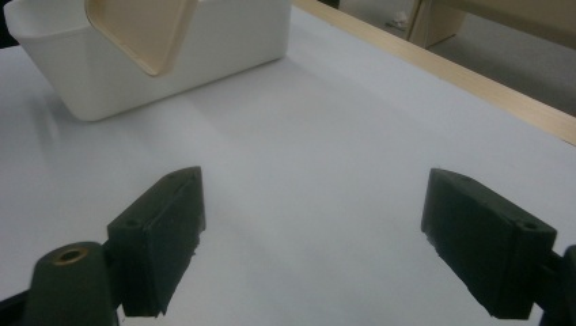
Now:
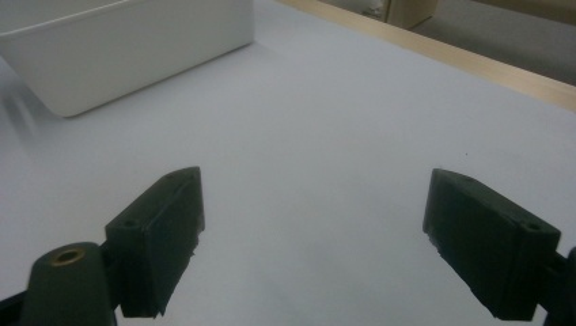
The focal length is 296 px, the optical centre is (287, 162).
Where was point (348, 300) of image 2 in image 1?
out of view
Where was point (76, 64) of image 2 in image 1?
[105, 70]
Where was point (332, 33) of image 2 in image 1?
[365, 53]
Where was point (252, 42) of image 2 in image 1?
[282, 57]
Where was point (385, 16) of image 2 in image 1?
[408, 32]
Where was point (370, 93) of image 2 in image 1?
[404, 123]
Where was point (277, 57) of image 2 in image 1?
[308, 75]
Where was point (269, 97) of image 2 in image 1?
[298, 118]
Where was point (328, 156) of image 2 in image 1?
[359, 192]
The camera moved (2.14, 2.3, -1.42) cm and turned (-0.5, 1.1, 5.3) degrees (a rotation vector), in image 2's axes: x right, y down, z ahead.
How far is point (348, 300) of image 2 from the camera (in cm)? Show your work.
In image 1: out of view, so can't triangulate
Depth by eye: about 18.4 cm
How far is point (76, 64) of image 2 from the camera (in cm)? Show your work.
In image 1: (105, 70)
Lens distortion: small
With the camera's turn undone = (105, 70) rotated by (0.5, -1.1, -5.3) degrees = (89, 84)
Shift in y = 84 - 64 = 20 px
Pixels from centre = 84 - 162 = -78 px
Depth = (focal length * move down - pixels from centre * move ahead) / shift = (296 * 2.3 - (-78) * (-1.42)) / 20 = (680.8 - 110.76) / 20 = 570.04 / 20 = 28.5 cm
